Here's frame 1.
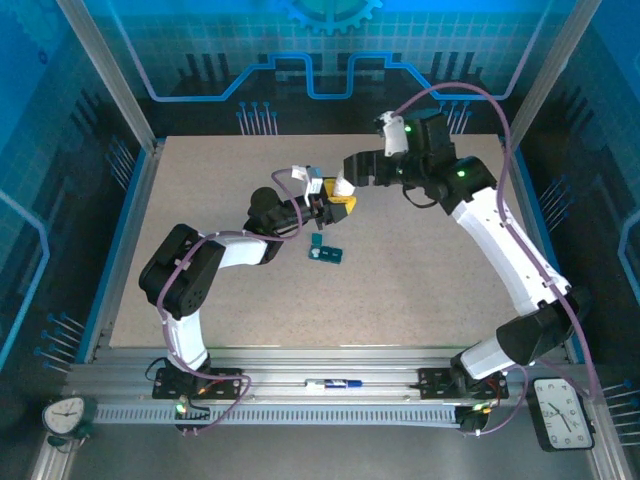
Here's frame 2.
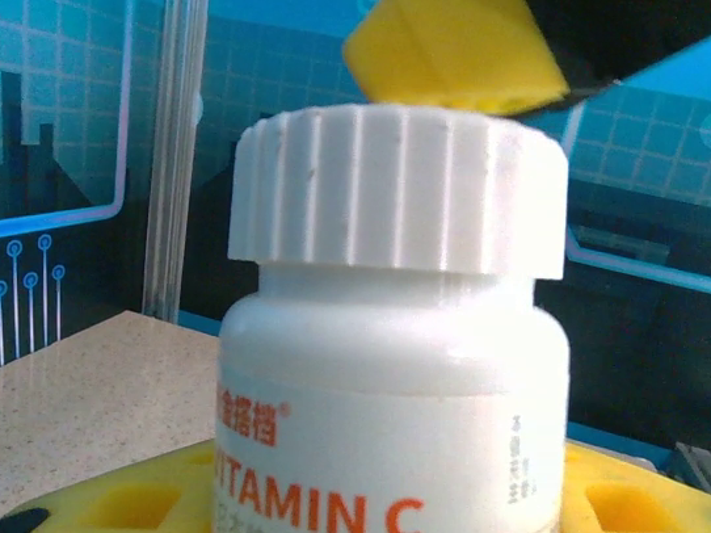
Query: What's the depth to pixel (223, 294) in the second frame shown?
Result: About 75.4cm.
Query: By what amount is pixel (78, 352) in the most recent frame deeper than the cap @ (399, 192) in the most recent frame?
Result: About 54.7cm.
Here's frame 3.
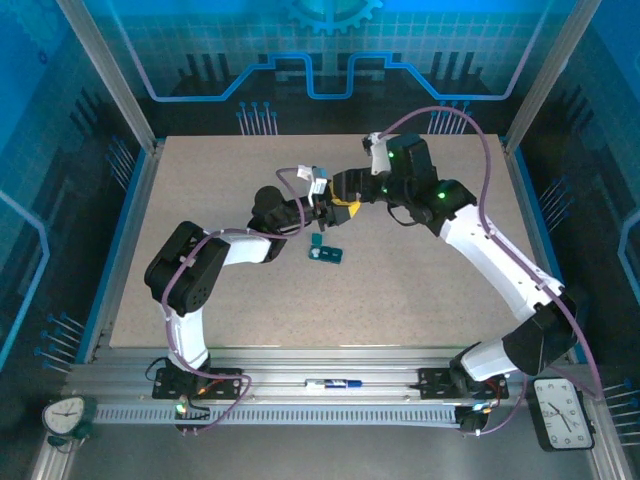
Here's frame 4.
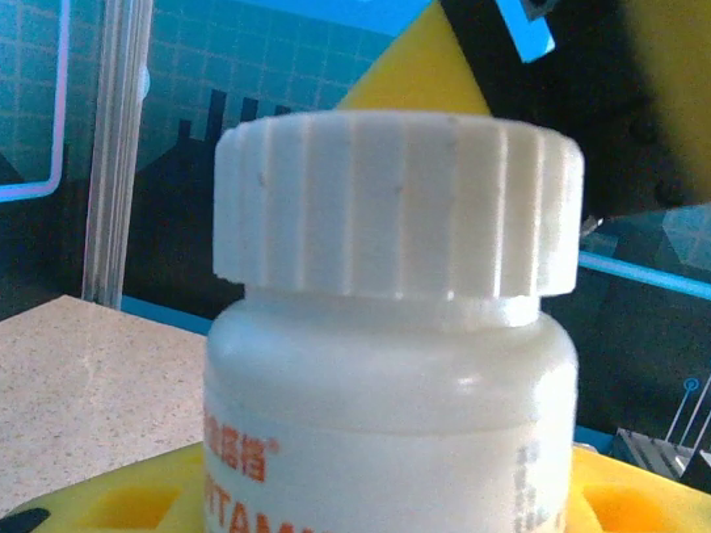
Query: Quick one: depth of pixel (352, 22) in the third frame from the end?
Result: About 62.1cm.
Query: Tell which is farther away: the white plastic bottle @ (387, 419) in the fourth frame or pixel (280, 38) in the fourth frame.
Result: Pixel (280, 38) in the fourth frame.
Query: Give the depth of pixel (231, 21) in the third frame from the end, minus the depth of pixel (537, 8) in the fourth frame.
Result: 53.6cm.
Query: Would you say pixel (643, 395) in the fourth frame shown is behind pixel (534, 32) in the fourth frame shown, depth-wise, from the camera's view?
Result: Yes.
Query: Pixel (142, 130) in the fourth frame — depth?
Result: About 67.5cm.
